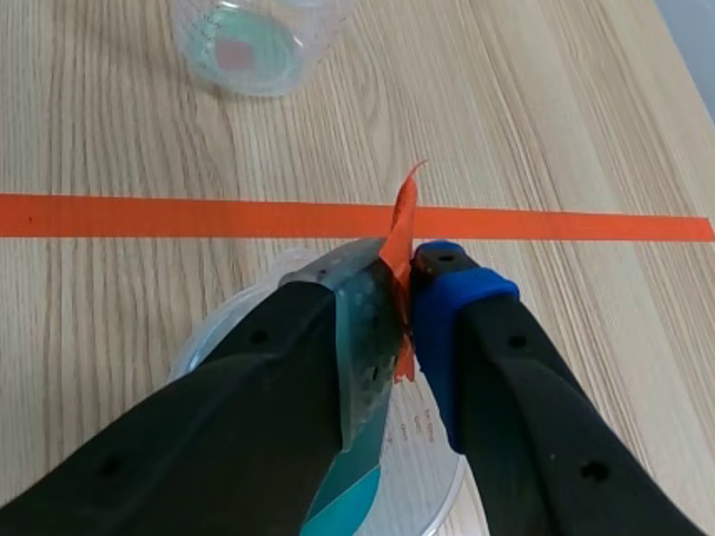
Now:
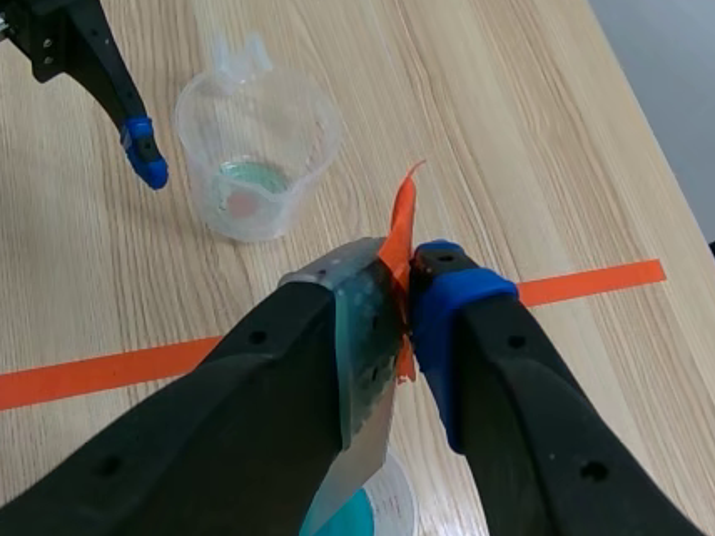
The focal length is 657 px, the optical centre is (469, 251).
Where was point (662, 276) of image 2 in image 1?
[712, 237]
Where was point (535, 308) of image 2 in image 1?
[577, 243]
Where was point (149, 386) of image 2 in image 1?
[79, 246]
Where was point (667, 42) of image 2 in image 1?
[682, 43]
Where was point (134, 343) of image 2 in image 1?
[66, 186]
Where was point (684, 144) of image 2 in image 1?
hidden
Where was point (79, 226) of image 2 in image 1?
[11, 31]
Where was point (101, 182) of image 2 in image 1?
out of view
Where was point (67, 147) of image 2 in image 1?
out of view
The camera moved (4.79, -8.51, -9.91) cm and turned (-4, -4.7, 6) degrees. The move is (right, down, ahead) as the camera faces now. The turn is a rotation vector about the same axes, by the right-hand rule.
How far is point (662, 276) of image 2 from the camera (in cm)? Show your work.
Match in image 1: (712, 237)
Lens distortion: small
With the camera's turn undone = (712, 237) rotated by (4, 4.7, -6) degrees = (771, 160)
Disparity in y = 160 - 276 = -116 px
Pixels from centre = 160 - 251 = -91 px
Depth = (focal length · move down - pixels from centre · move ahead) / disparity = (657 · (-8.51) - (-91) · (-9.91)) / (-116) = (-5591.07 - 901.81) / (-116) = -6492.88 / (-116) = 56.0 cm
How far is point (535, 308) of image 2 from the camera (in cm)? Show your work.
Match in image 1: (577, 243)
Lens distortion: small
With the camera's turn undone = (577, 243) rotated by (4, 4.7, -6) degrees = (630, 182)
Disparity in y = 182 - 308 = -126 px
Pixels from centre = 182 - 251 = -69 px
Depth = (focal length · move down - pixels from centre · move ahead) / disparity = (657 · (-8.51) - (-69) · (-9.91)) / (-126) = (-5591.07 - 683.79) / (-126) = -6274.86 / (-126) = 49.8 cm
